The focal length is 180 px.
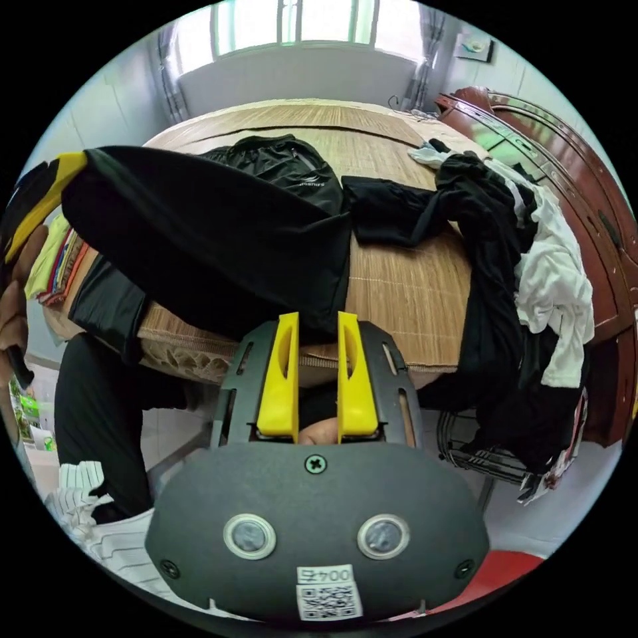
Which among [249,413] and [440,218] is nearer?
[249,413]

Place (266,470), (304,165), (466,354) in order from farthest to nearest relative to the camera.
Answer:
1. (304,165)
2. (466,354)
3. (266,470)

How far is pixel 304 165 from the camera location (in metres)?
0.31

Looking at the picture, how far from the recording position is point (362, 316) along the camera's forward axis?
0.705ft

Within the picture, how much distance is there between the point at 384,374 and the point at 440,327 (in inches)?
7.55

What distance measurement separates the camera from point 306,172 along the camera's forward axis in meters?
0.30

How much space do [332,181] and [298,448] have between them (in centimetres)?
38.6

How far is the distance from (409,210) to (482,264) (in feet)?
0.49

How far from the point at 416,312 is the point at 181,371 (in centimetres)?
35.6

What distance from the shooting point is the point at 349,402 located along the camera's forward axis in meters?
0.07

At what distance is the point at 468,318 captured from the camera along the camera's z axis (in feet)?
0.72

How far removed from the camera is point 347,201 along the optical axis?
0.25 metres

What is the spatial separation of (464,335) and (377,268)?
0.513 feet

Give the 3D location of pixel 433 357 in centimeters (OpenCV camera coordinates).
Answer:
(13.9, 4.0, 20.2)

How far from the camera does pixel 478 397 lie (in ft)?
0.74

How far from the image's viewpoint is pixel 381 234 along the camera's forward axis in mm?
248

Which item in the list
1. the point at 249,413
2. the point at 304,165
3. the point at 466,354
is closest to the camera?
the point at 249,413

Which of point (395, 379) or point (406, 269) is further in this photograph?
point (406, 269)

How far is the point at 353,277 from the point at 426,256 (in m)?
0.14

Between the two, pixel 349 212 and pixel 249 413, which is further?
pixel 349 212

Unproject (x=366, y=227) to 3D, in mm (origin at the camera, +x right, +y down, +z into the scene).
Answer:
(68, -146, 251)

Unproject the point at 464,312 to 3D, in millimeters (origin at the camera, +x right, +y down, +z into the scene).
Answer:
(216, -19, 229)

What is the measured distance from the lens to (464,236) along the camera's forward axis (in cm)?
26.7
